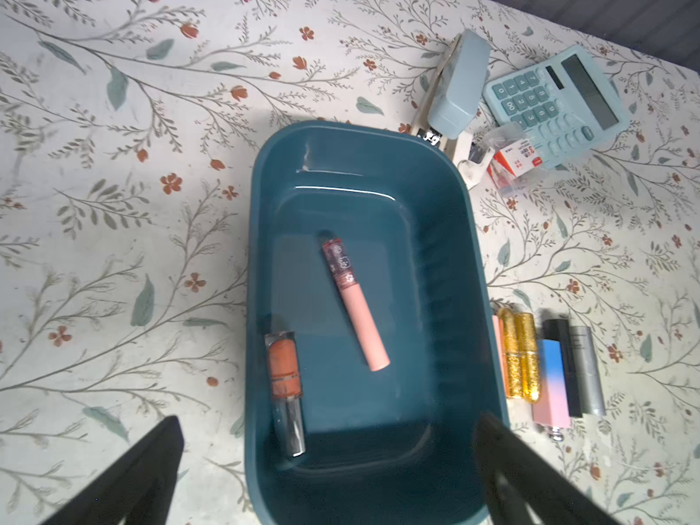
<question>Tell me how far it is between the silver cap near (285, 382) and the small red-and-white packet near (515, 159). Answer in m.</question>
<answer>0.311 meters</answer>
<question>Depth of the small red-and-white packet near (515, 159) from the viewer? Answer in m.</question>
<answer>0.328 meters</answer>
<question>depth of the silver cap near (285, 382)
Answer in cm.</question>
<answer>19.7 centimeters</answer>
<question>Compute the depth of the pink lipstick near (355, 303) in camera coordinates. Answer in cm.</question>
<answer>23.4 centimeters</answer>
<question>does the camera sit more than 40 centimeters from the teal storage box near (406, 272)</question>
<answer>nope</answer>
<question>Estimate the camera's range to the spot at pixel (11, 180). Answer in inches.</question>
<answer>7.4 inches</answer>
